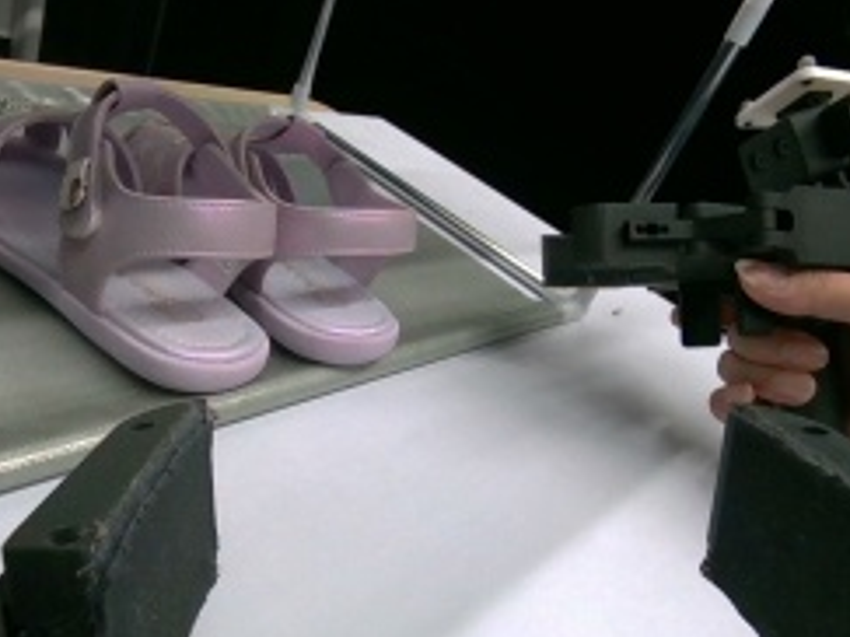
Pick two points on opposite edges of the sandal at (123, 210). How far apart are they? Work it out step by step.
Actual size: about 8.3 cm
Opposite edges: (53, 302), (198, 114)
Size in the image = sqrt((198 - 53)^2 + (302 - 114)^2) = 237 px
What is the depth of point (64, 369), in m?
0.239
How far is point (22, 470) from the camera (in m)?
0.198
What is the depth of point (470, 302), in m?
0.402
